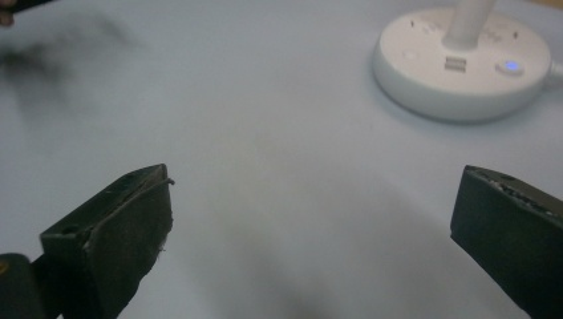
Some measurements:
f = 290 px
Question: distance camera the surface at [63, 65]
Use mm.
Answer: Roughly 306 mm

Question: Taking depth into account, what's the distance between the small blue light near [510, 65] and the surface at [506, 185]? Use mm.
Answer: Roughly 169 mm

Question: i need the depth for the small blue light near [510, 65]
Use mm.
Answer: Roughly 192 mm

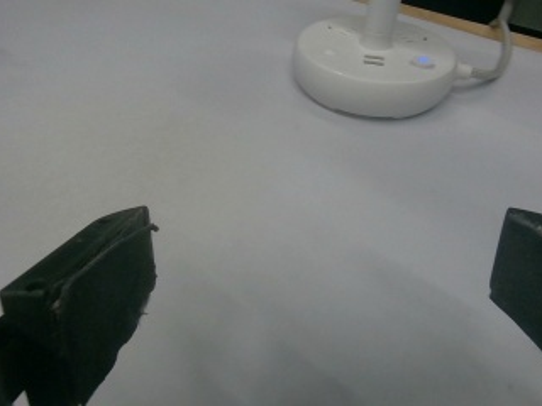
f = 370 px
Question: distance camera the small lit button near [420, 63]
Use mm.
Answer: Roughly 239 mm

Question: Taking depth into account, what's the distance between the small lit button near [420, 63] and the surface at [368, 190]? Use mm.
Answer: Roughly 104 mm

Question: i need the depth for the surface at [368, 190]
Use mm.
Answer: Roughly 201 mm

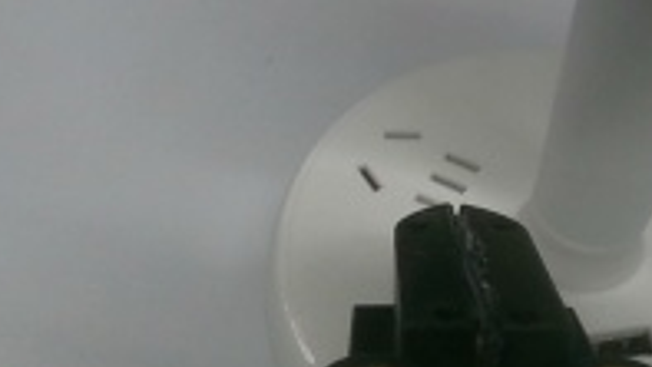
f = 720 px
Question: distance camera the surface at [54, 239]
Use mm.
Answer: Roughly 179 mm

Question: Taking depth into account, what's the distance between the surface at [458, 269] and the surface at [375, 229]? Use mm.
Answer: Roughly 51 mm

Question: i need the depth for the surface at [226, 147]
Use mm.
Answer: Roughly 196 mm

